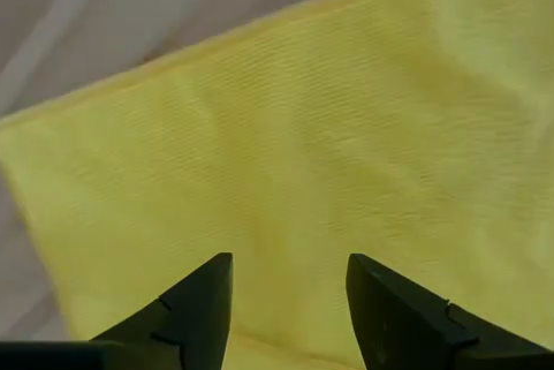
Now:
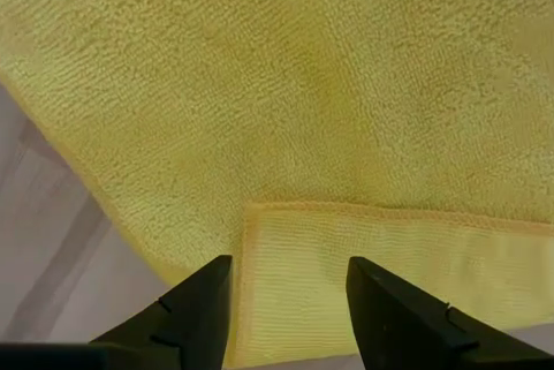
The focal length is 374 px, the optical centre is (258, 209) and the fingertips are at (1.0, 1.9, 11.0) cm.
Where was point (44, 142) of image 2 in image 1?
[29, 240]
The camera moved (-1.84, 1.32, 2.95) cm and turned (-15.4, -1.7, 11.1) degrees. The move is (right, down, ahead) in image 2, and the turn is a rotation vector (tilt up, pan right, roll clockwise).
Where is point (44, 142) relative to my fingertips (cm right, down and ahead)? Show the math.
Match in image 1: (29, 240)
Lens distortion: small
Without the rotation = (29, 240) rotated by (15.4, 1.7, -11.1) degrees = (45, 182)
Disparity in y = 182 - 142 = 40 px
Pixels from centre = 182 - 209 = -27 px
Depth = (focal length · move down - pixels from centre · move ahead) / disparity = (374 · 1.32 - (-27) · 2.95) / 40 = (493.68 - (-79.65)) / 40 = 573.33 / 40 = 14.3 cm
Right of the camera = (x - centre x) · depth / focal length = (44 - 258) · 14.3 / 374 = -8.2 cm
Down from the camera = (y - centre y) · depth / focal length = (142 - 209) · 14.3 / 374 = -2.6 cm
From the fingertips = (right, down, depth) - fingertips = (-8.2, -2.6, 14.3) - (1.0, 1.9, 11.0) = (-9.2, -4.5, 3.3) cm
Between the fingers? no
